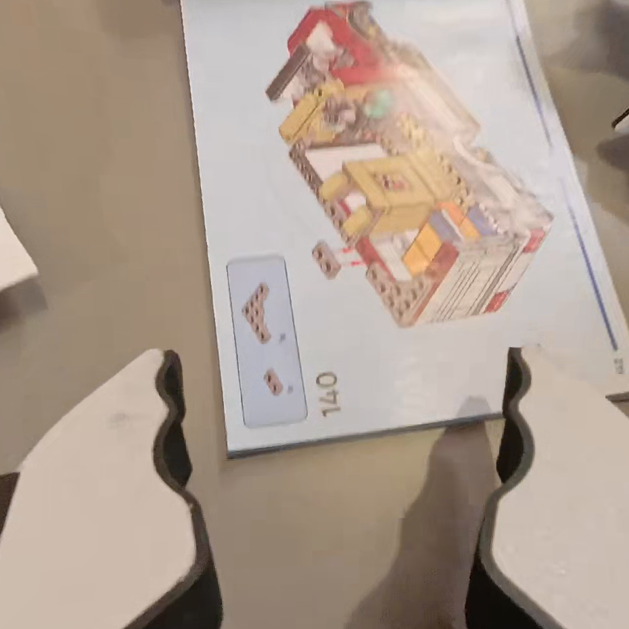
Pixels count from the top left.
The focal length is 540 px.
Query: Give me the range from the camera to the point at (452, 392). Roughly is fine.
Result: 6 inches
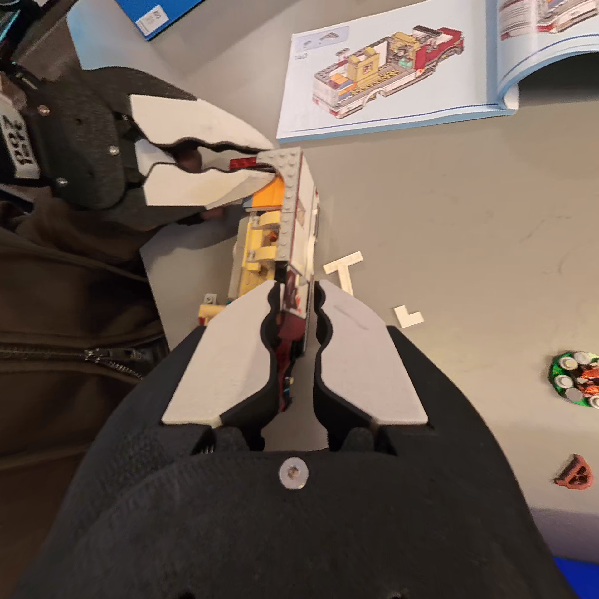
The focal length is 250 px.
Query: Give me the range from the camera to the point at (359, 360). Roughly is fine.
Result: 3 inches
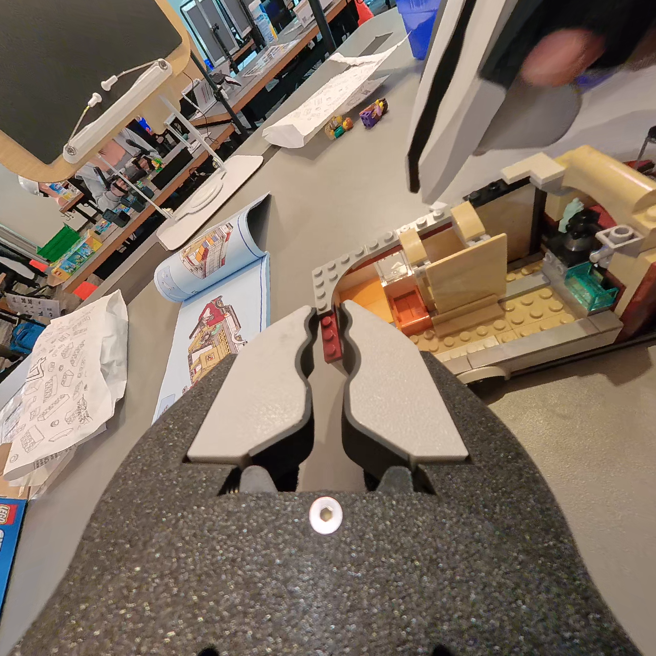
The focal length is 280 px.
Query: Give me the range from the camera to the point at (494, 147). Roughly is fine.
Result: 5 inches
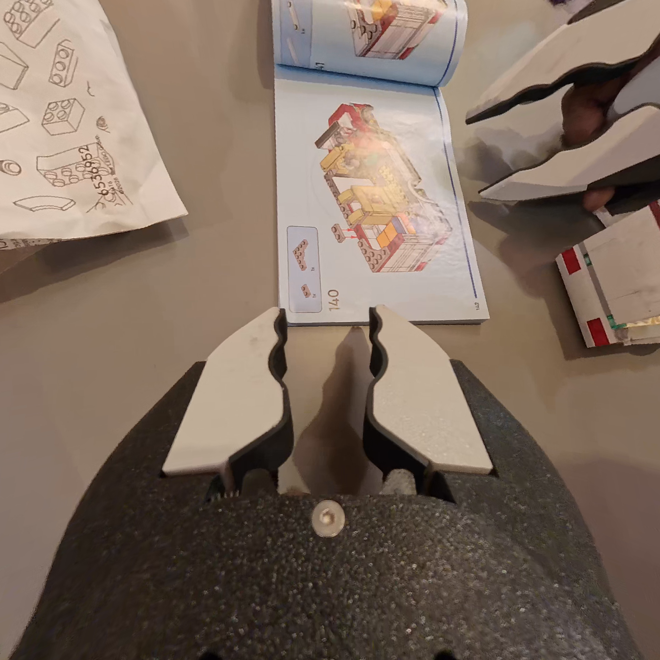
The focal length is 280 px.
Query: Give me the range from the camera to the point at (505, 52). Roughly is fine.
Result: 10 inches
